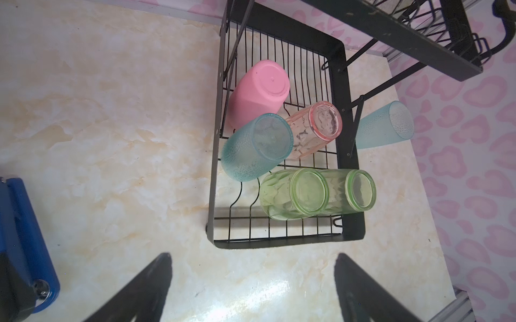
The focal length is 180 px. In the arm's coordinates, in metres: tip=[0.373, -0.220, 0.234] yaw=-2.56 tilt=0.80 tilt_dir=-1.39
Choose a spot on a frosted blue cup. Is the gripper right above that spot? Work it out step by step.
Frosted blue cup: at (386, 128)
Spot straight below the gripper: (198, 229)
Offset right in the image: about 0.340 m
Offset up in the image: about 0.174 m
Image right, in the arm's axes = (cos(yaw), sin(yaw)) = (cos(-2.56), sin(-2.56)) = (-0.836, -0.549)
Image up, in the arm's axes = (-sin(yaw), cos(yaw)) = (0.549, -0.836)
Move = offset right * image right + offset up * image up = 0.340 * (-0.836, -0.549) + 0.174 * (0.549, -0.836) = (-0.189, -0.332) m
New position = tip + move = (0.373, -0.220) + (-0.189, -0.332) = (0.184, -0.552) m
Distance to move = sqrt((-0.189)^2 + (-0.332)^2) = 0.382 m
Lined up (within 0.02 m)? 0.382 >= 0.02, so no
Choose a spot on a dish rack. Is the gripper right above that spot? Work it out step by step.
Dish rack: at (233, 211)
Spot straight below the gripper: (198, 229)
Offset right in the image: about 0.058 m
Offset up in the image: about 0.025 m
Image right, in the arm's axes = (cos(yaw), sin(yaw)) = (cos(-2.56), sin(-2.56)) = (-0.836, -0.549)
Image up, in the arm's axes = (-sin(yaw), cos(yaw)) = (0.549, -0.836)
Move = offset right * image right + offset up * image up = 0.058 * (-0.836, -0.549) + 0.025 * (0.549, -0.836) = (-0.035, -0.053) m
New position = tip + move = (0.373, -0.220) + (-0.035, -0.053) = (0.338, -0.273) m
Distance to move = sqrt((-0.035)^2 + (-0.053)^2) = 0.064 m
Lined up (within 0.02 m)? 0.064 >= 0.02, so no
